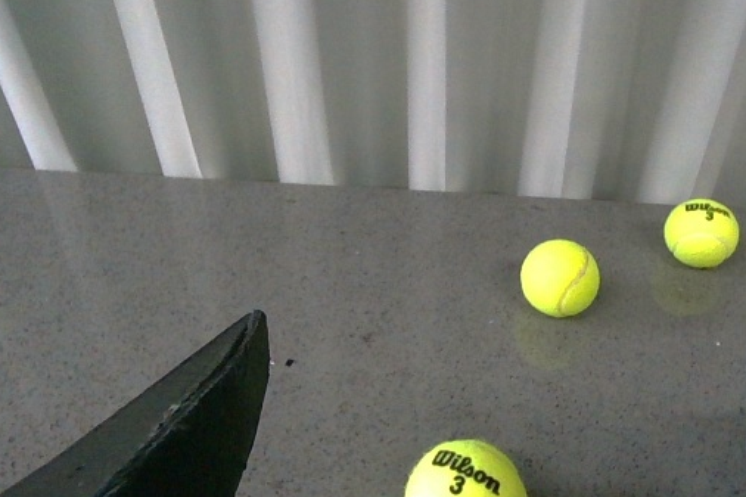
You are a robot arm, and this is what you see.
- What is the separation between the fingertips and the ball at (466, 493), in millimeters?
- 236 millimeters
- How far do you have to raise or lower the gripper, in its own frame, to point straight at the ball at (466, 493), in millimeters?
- down by 208 millimeters
